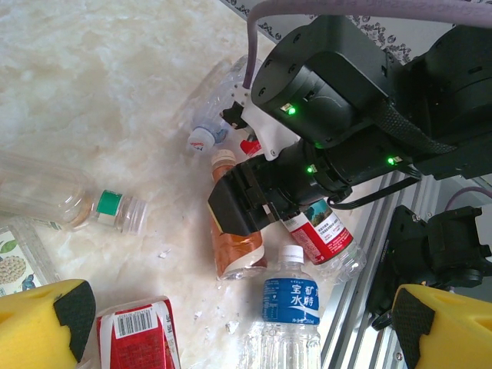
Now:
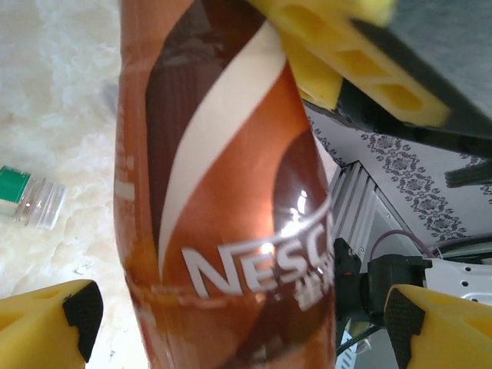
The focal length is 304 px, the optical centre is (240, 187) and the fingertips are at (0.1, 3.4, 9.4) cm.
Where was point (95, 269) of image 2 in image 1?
[173, 253]
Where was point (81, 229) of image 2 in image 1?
[158, 224]
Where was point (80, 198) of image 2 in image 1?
[154, 201]
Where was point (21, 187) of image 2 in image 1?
[116, 204]
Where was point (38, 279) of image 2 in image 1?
[134, 264]
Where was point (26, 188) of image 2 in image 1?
[119, 204]
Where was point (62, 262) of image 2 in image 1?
[149, 250]
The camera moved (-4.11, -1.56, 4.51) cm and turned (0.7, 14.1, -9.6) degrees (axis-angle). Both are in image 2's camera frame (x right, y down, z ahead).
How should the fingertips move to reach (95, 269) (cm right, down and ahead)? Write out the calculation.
Match in image 1: (173, 253)
Lens distortion: small
Corrected for the turn = (173, 253) rotated by (-0.7, -14.1, 9.6) degrees = (76, 243)
Parallax in y = 243 - 269 = -26 px
Pixels from centre = 243 - 187 = 56 px
Depth = (focal length · move down - pixels from centre · move ahead) / parallax = (304 · (-1.56) - 56 · 4.51) / (-26) = (-474.24 - 252.56) / (-26) = -726.8 / (-26) = 28.0 cm
Right of the camera ≈ -13.5 cm
Down from the camera ≈ 7.7 cm
From the fingertips = (right, down, depth) - fingertips = (-13.5, 7.7, 28.0) - (0.1, 3.4, 9.4) = (-13.6, 4.3, 18.6) cm
Would closing now pinch that exact spot? no
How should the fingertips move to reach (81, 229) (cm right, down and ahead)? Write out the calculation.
Match in image 1: (158, 224)
Lens distortion: small
Corrected for the turn = (158, 224) rotated by (-0.7, -14.1, 9.6) degrees = (64, 209)
Parallax in y = 209 - 229 = -20 px
Pixels from centre = 209 - 187 = 22 px
Depth = (focal length · move down - pixels from centre · move ahead) / parallax = (304 · (-1.56) - 22 · 4.51) / (-20) = (-474.24 - 99.22) / (-20) = -573.46 / (-20) = 28.7 cm
Right of the camera ≈ -15.2 cm
Down from the camera ≈ 4.0 cm
From the fingertips = (right, down, depth) - fingertips = (-15.2, 4.0, 28.7) - (0.1, 3.4, 9.4) = (-15.3, 0.6, 19.3) cm
Would closing now pinch that exact spot? no
